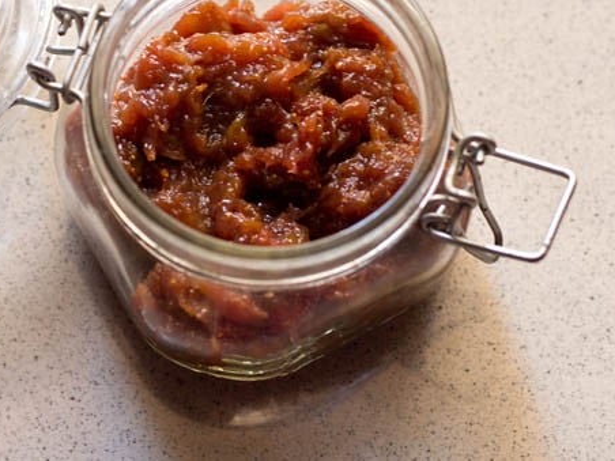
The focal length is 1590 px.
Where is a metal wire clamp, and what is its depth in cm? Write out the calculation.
Position in the image: (474, 196)
Opposite edges: (433, 196), (566, 208)
Span in pixels = √((566 - 433)² + (208 - 196)²) = 134 px
Physical span ≈ 3.5 cm
Distance from the camera = focal length · physical span / span in pixels = 1590 · 3.5 / 134 = 41.5 cm
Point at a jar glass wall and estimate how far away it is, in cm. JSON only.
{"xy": [237, 278], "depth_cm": 40.5}
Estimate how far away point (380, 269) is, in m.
0.430
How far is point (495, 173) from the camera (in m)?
0.491
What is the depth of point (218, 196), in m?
0.424
